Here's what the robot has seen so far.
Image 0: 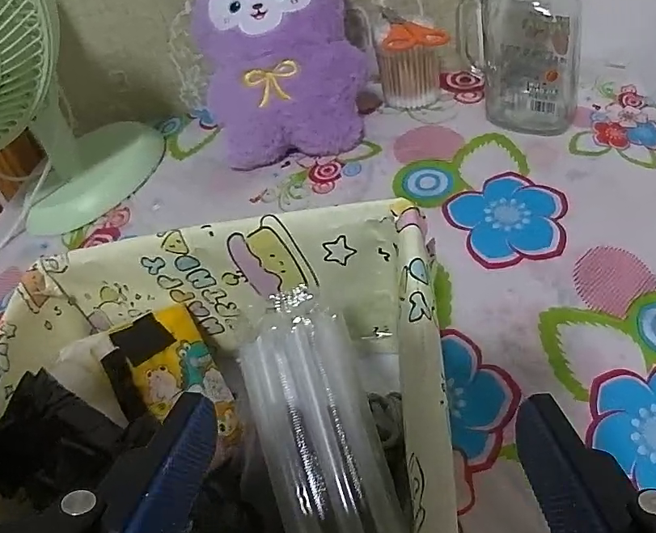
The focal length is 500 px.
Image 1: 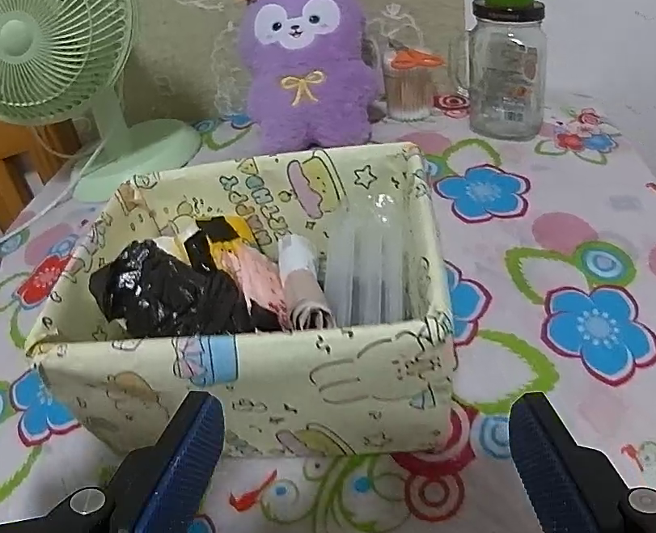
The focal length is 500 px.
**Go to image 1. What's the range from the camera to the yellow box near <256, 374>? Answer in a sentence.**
The distance from the camera to the yellow box near <256, 374> comes out to 0.190 metres.

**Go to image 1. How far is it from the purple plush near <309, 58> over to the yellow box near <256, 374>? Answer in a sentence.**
From the purple plush near <309, 58> to the yellow box near <256, 374> it is 0.373 metres.

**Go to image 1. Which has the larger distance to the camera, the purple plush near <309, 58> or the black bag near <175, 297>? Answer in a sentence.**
Of the purple plush near <309, 58> and the black bag near <175, 297>, the camera is farther from the purple plush.

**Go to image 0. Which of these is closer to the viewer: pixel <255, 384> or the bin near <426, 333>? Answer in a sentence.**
The nearer to the camera, of pixel <255, 384> and the bin near <426, 333>, is the bin near <426, 333>.

